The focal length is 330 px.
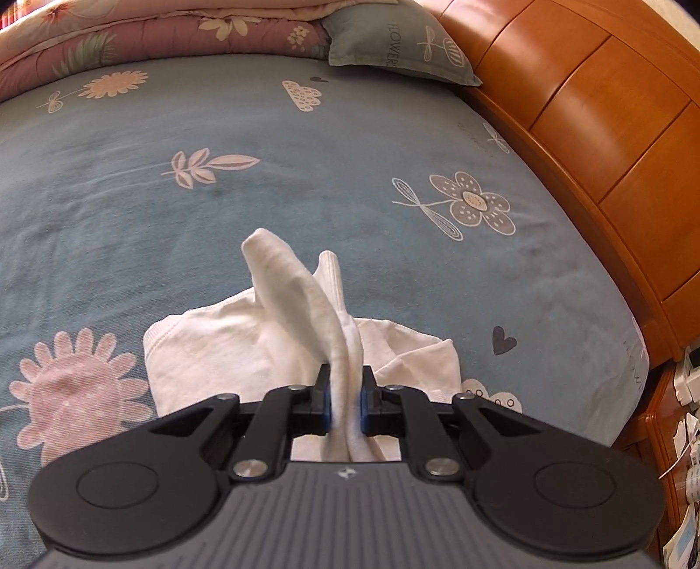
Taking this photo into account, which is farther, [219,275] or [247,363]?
[219,275]

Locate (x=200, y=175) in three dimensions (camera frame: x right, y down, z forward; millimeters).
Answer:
(-178, -147, 352)

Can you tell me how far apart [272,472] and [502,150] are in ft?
2.671

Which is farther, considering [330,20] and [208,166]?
[330,20]

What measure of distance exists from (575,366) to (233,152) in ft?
1.805

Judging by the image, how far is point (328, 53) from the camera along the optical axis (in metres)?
0.602

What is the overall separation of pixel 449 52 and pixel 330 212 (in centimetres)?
69.6

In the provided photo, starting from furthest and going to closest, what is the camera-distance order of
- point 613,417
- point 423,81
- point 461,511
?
1. point 423,81
2. point 613,417
3. point 461,511

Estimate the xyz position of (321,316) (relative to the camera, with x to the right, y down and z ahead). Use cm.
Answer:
(-1.0, 0.8, 12.8)

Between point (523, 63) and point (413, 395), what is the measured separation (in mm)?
927

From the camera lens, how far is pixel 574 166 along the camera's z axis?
1.882ft

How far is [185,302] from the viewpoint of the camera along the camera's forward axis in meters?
0.270

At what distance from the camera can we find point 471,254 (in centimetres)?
41.4

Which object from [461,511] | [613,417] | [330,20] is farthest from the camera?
[330,20]

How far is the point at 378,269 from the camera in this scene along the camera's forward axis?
1.149ft

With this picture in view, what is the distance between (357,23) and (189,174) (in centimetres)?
59.8

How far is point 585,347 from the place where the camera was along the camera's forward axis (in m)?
0.389

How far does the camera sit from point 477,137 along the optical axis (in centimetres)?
65.6

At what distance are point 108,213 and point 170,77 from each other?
395mm

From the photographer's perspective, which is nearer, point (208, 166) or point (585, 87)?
point (208, 166)

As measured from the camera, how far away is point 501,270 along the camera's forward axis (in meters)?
0.415

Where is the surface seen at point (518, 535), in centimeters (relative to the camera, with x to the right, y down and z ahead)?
(2.9, 4.0, 3.8)

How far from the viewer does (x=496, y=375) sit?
12.73 inches
